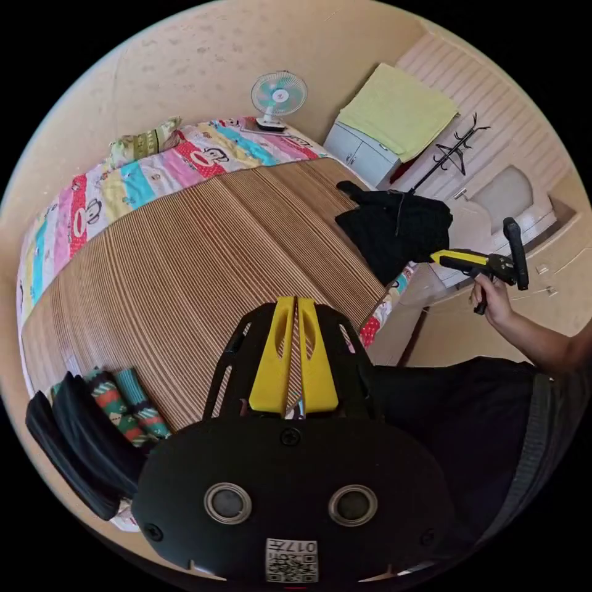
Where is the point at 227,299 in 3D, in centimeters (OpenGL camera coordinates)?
(-18.0, 0.8, -41.1)

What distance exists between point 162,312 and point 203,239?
23.4cm

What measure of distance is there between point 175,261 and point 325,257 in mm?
460

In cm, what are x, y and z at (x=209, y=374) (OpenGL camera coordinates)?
(-19.8, -15.8, -33.6)

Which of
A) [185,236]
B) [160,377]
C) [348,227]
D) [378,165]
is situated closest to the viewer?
[160,377]

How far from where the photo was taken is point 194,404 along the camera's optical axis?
301 mm

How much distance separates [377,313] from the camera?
573 millimetres

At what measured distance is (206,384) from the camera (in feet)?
1.071

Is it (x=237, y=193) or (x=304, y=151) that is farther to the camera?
(x=304, y=151)

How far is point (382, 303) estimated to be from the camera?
59.2cm

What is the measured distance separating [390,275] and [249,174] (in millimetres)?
711

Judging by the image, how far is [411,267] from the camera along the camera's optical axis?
2.429 ft

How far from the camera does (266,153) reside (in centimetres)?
67.8

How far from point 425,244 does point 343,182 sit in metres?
0.501

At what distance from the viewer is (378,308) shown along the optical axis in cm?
58.1

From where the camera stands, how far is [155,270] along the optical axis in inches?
13.97

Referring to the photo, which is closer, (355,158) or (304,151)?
(304,151)

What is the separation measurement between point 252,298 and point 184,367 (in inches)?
9.32

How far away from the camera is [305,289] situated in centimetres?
50.8

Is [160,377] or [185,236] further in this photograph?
[185,236]

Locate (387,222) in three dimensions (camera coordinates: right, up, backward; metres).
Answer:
(0.394, 0.358, -0.668)

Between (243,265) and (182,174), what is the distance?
1.719 ft

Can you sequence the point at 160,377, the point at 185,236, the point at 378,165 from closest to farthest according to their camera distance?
the point at 160,377
the point at 185,236
the point at 378,165
